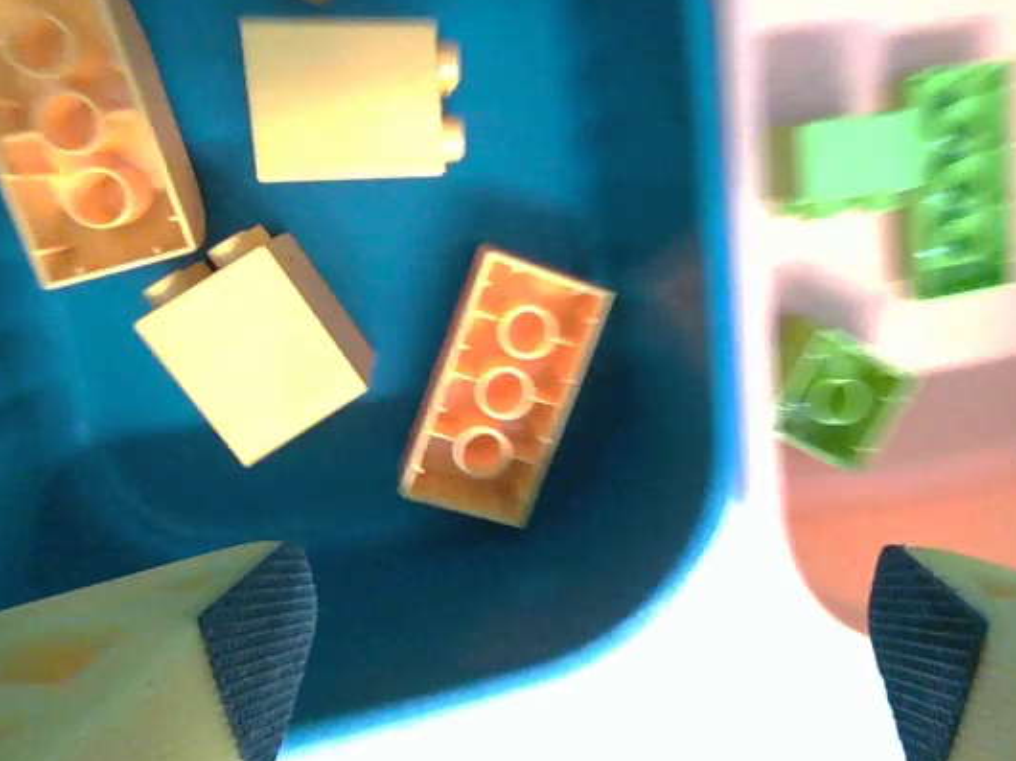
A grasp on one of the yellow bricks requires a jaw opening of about four centimetres.
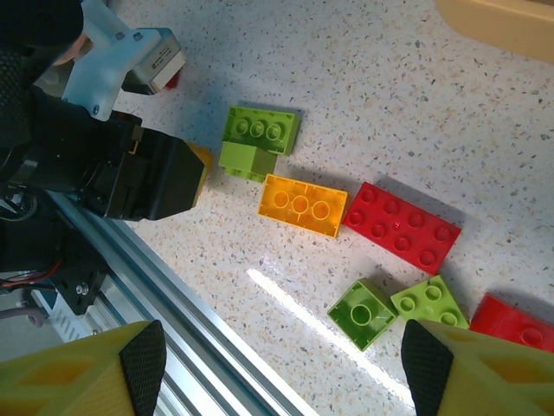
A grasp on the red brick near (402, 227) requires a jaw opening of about three centimetres.
